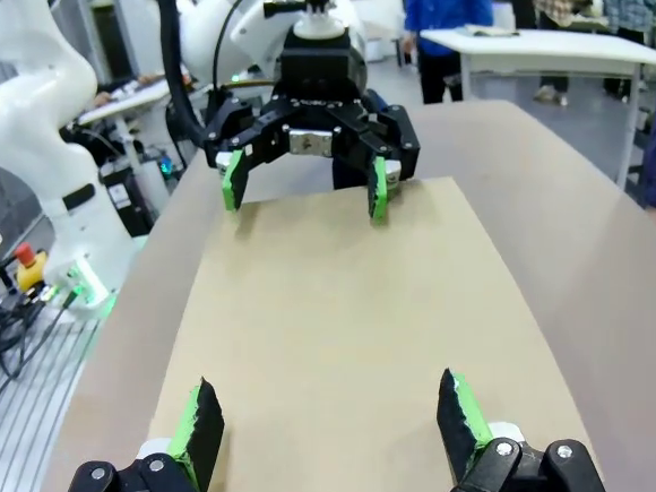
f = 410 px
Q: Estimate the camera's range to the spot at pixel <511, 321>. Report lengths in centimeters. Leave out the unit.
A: 18.3
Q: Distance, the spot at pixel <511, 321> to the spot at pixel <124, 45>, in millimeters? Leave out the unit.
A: 6459
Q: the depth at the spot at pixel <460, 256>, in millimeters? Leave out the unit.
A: 227
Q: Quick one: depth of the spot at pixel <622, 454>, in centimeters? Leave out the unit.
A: 18.2
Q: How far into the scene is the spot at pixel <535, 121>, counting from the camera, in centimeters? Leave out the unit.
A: 61.7
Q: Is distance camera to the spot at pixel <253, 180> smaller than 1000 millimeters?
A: yes
